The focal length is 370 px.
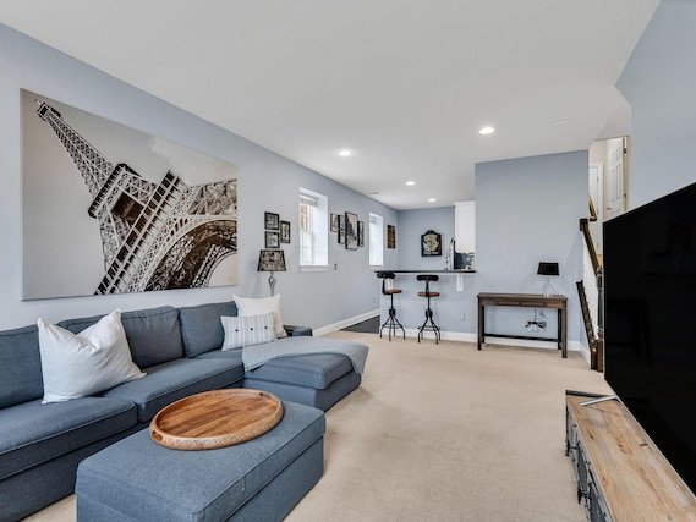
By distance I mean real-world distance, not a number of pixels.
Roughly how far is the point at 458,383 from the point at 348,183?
414cm

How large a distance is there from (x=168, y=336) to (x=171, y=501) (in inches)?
74.4

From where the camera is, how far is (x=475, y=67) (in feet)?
9.18

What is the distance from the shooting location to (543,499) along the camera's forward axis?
1.85m

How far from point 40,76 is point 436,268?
8.64m

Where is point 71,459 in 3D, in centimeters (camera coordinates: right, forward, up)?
(-138, 182, -99)

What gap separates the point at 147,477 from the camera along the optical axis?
1380 millimetres

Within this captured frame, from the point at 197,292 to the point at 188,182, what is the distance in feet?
3.57

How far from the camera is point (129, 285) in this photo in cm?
300

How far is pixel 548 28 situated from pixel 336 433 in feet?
9.85

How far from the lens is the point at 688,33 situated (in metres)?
1.84

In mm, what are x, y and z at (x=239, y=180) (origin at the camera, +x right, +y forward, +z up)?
(-1246, 4184, 922)

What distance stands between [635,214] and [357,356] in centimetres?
231

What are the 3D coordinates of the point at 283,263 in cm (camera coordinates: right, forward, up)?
(-75, 423, -3)

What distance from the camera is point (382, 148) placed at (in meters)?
4.70

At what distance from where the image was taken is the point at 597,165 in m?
6.66

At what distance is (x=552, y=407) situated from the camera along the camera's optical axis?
3026 millimetres

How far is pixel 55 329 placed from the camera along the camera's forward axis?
7.02ft

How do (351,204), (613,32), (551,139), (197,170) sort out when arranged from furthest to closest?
(351,204) → (551,139) → (197,170) → (613,32)

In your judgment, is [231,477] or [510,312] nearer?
[231,477]

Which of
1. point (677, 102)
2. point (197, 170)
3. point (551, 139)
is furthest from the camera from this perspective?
point (551, 139)

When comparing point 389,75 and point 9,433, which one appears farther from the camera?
point 389,75

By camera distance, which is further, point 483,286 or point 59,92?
point 483,286
